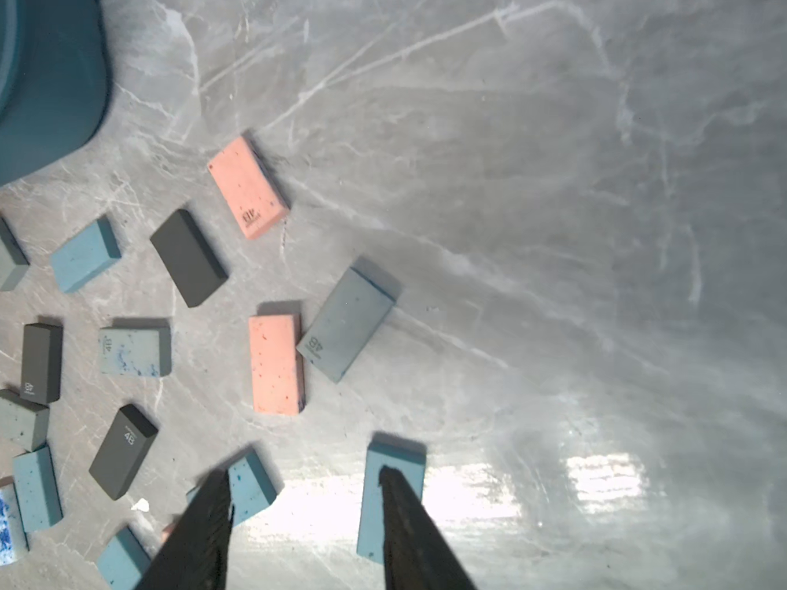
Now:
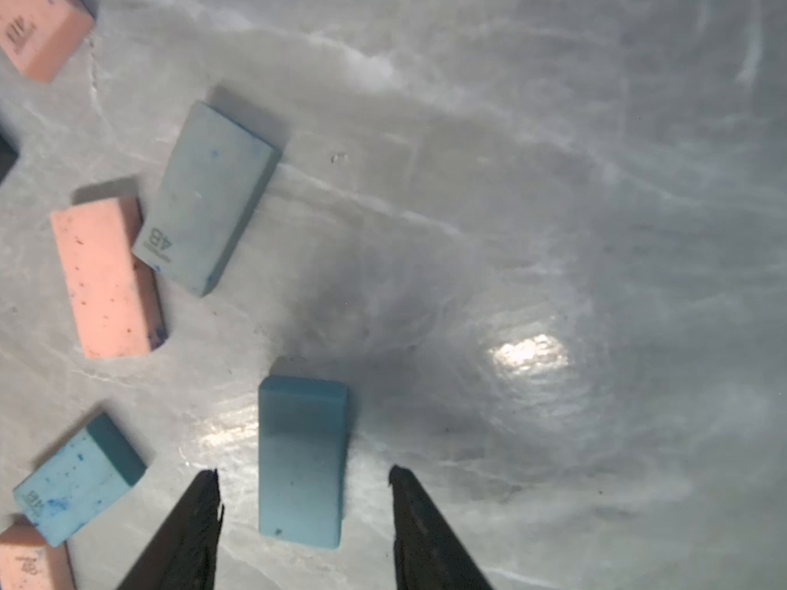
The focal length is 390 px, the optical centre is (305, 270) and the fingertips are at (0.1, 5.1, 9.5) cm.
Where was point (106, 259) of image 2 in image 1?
[280, 351]
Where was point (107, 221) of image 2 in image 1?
[285, 328]
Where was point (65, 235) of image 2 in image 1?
[256, 332]
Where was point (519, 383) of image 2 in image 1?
[549, 475]
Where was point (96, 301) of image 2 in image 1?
[268, 375]
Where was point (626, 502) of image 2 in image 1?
[628, 578]
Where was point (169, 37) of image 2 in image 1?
[332, 225]
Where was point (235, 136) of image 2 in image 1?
[371, 291]
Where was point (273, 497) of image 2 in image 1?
[369, 530]
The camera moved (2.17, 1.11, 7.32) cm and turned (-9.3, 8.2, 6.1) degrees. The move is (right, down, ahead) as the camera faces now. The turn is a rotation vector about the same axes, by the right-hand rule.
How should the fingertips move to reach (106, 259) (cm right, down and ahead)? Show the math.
In image 1: (280, 351)
Lens distortion: small
Without the rotation = (280, 351) rotated by (9.3, -8.2, -6.1) degrees = (230, 293)
Shift in x = 230 - 106 = 124 px
Pixels from centre = 230 - 305 = -75 px
Depth = (focal length · move right - pixels from centre · move ahead) / shift = (390 · 2.17 - (-75) · 7.32) / 124 = (846.3 - (-549)) / 124 = 1395.3 / 124 = 11.3 cm
Right of the camera = (x - centre x) · depth / focal length = (106 - 305) · 11.3 / 390 = -5.8 cm
Down from the camera = (y - centre y) · depth / focal length = (259 - 270) · 11.3 / 390 = -0.3 cm
From the fingertips = (right, down, depth) - fingertips = (-5.8, -0.3, 11.3) - (0.1, 5.1, 9.5) = (-5.9, -5.4, 1.8) cm
Is that point where the fingertips would close? no
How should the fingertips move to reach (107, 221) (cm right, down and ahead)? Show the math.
In image 1: (285, 328)
Lens distortion: small
Without the rotation = (285, 328) rotated by (9.3, -8.2, -6.1) degrees = (232, 270)
Shift in x = 232 - 107 = 125 px
Pixels from centre = 232 - 305 = -73 px
Depth = (focal length · move right - pixels from centre · move ahead) / shift = (390 · 2.17 - (-73) · 7.32) / 125 = (846.3 - (-534.36)) / 125 = 1380.66 / 125 = 11.0 cm
Right of the camera = (x - centre x) · depth / focal length = (107 - 305) · 11.0 / 390 = -5.6 cm
Down from the camera = (y - centre y) · depth / focal length = (221 - 270) · 11.0 / 390 = -1.4 cm
From the fingertips = (right, down, depth) - fingertips = (-5.6, -1.4, 11.0) - (0.1, 5.1, 9.5) = (-5.7, -6.5, 1.5) cm
Is that point where the fingertips would close? no
